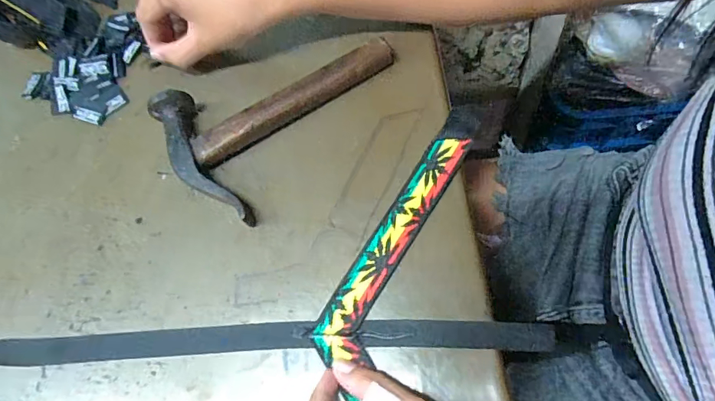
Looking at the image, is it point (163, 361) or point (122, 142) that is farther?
point (122, 142)

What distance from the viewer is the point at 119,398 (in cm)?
30.0

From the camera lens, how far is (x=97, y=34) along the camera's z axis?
0.414 m

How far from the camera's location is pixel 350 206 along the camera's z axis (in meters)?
0.326

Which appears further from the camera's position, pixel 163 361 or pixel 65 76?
pixel 65 76

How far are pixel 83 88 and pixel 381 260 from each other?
0.289m

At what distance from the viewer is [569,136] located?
832 millimetres

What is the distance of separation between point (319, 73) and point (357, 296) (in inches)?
6.76

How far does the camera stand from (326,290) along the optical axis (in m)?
0.302

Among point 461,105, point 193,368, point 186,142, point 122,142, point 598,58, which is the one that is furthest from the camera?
point 461,105

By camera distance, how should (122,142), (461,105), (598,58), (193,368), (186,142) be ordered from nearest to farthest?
(193,368), (186,142), (122,142), (598,58), (461,105)

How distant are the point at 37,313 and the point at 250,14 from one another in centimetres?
25.6

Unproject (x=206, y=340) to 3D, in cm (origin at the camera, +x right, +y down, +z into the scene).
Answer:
(-9.7, 9.1, 30.5)

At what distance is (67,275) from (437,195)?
268 mm

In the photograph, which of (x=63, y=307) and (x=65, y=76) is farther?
(x=65, y=76)

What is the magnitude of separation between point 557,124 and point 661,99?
17.2 centimetres

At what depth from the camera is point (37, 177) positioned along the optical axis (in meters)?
0.371

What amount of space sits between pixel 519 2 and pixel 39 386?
412mm

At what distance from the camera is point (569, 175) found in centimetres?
44.8

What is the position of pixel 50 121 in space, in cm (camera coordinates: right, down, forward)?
(-25.2, -6.6, 39.1)

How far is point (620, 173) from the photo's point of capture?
41.3cm

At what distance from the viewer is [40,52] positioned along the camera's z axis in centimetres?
41.0

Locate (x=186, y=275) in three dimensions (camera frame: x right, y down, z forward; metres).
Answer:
(-0.118, 0.052, 0.324)
